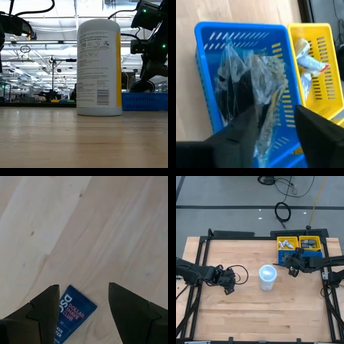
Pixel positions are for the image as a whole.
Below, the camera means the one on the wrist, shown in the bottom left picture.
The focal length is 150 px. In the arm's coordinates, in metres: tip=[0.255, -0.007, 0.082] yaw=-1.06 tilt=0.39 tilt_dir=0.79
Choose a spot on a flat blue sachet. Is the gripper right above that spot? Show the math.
Flat blue sachet: pixel (75, 311)
Going straight down, the gripper lands at: (84, 277)
Offset right in the image ~ -0.012 m
Offset up in the image ~ -0.045 m
Image right, in the arm's axes = (cos(yaw), sin(yaw)) = (cos(-1.06), sin(-1.06)) = (0.489, -0.872)
Image up, in the arm's axes = (-sin(yaw), cos(yaw)) = (0.872, 0.489)
Move = offset right * image right + offset up * image up = -0.012 * (0.489, -0.872) + (-0.045) * (0.872, 0.489) = (-0.045, -0.012) m
New position = tip + move = (0.255, -0.007) + (-0.045, -0.012) = (0.210, -0.019) m
Distance to move = sqrt((-0.045)**2 + (-0.012)**2) = 0.047 m
Lined up (within 0.02 m)? 0.047 >= 0.02, so no
